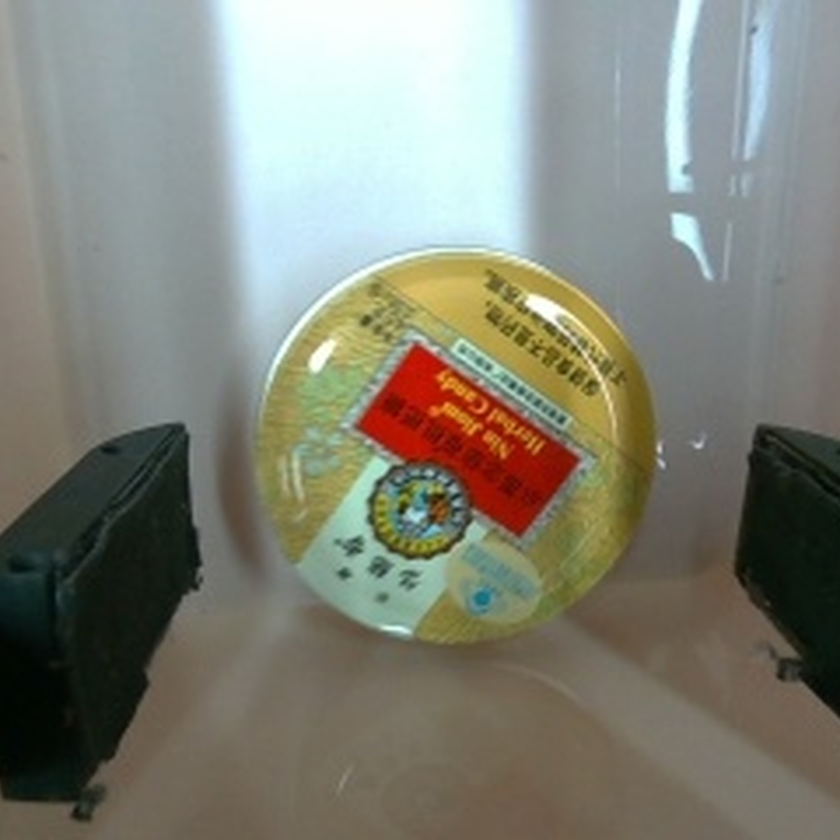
Query: Measure the width of the round gold candy tin near (456, 439) from the image.
(a) 48 mm
(b) 68 mm
Result: (b)
Query: Along the viewing direction, how far away is the round gold candy tin near (456, 439)?
(a) 128 mm
(b) 233 mm
(c) 38 mm
(d) 70 mm
Result: (a)
